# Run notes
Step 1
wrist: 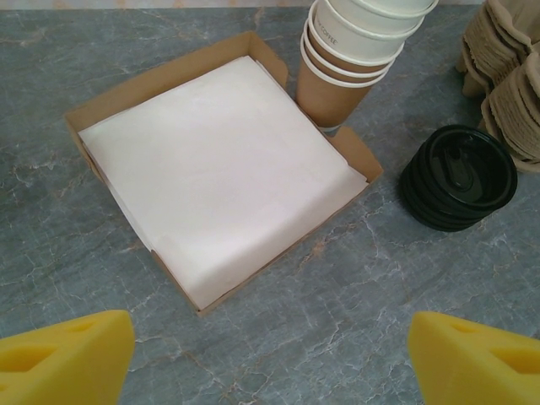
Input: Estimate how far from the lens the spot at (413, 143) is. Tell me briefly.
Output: I'd say 39.8 cm.
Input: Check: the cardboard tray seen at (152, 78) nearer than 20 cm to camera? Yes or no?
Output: No
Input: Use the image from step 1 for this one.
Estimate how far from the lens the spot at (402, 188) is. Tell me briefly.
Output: Maybe 35.5 cm.
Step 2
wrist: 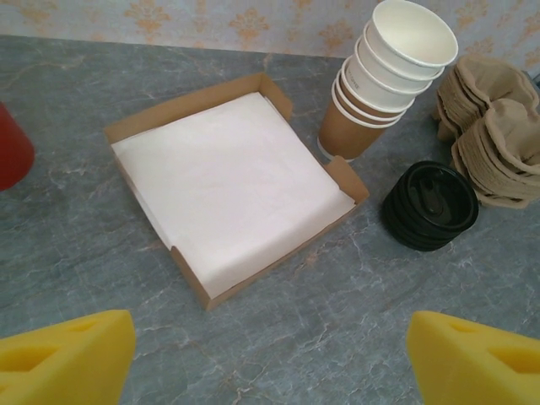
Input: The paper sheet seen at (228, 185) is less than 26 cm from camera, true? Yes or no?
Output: No
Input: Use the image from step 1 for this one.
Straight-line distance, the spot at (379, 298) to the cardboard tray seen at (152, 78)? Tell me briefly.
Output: Estimated: 30.5 cm.
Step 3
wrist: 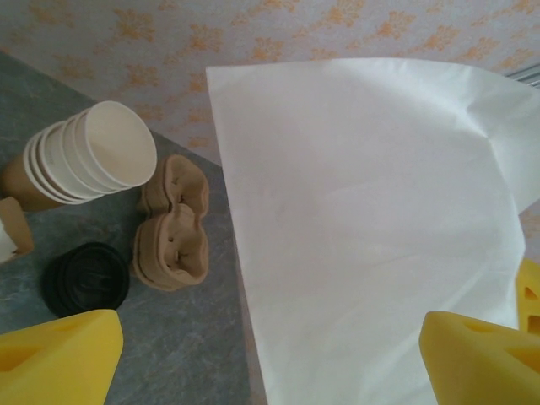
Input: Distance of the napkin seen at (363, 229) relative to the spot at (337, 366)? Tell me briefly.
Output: Roughly 6.0 cm.
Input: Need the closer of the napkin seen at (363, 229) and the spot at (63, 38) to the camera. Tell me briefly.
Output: I'd say the napkin seen at (363, 229).
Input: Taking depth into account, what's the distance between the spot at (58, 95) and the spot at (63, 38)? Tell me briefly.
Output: Somewhere around 9.0 cm.
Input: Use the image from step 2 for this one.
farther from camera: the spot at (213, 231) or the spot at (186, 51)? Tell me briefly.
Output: The spot at (186, 51) is deeper.
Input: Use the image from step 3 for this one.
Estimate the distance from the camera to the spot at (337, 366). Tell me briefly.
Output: 13.7 cm from the camera.
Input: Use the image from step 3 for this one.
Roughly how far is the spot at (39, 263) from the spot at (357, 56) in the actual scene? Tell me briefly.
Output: Roughly 55.5 cm in a straight line.
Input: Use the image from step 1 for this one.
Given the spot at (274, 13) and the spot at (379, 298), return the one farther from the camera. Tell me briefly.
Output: I'd go with the spot at (274, 13).
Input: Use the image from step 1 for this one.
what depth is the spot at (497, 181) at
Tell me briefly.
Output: The spot at (497, 181) sits about 31.4 cm away.
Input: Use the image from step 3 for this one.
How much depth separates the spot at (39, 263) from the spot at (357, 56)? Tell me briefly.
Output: by 14.4 cm
